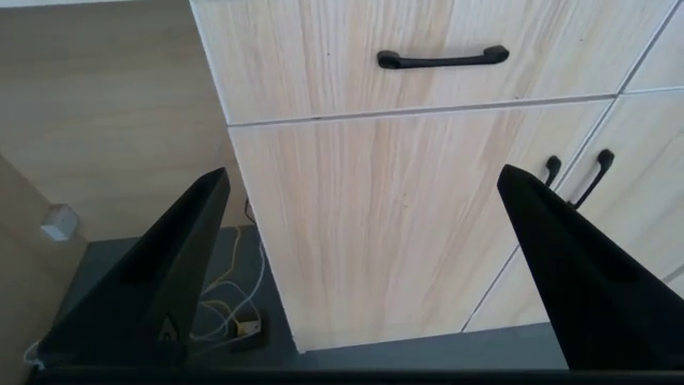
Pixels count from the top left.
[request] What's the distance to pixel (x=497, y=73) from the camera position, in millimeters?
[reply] Approx. 400 mm.
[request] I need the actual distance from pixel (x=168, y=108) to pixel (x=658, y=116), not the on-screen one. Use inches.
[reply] Approx. 36.8 in.
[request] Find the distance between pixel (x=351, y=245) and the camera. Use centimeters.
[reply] Approx. 61.8 cm.
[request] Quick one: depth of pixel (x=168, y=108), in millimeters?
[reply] Approx. 850 mm.
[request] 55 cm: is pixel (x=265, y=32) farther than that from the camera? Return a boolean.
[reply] False
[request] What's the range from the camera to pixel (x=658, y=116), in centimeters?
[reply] Approx. 45.3 cm.
